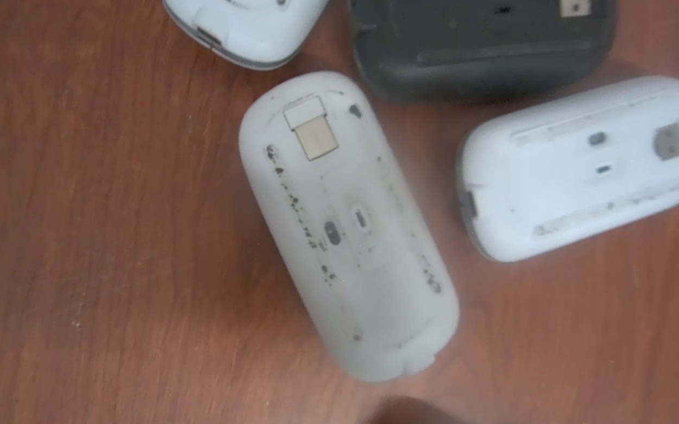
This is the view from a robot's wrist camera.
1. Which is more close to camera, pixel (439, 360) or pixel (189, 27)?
pixel (189, 27)
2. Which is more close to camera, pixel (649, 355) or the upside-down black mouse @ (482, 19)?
the upside-down black mouse @ (482, 19)
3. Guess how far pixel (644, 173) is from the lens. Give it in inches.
5.8 inches
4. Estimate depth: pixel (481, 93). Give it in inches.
5.8 inches
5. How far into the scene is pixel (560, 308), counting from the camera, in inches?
6.6 inches
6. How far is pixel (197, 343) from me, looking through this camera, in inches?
5.8 inches
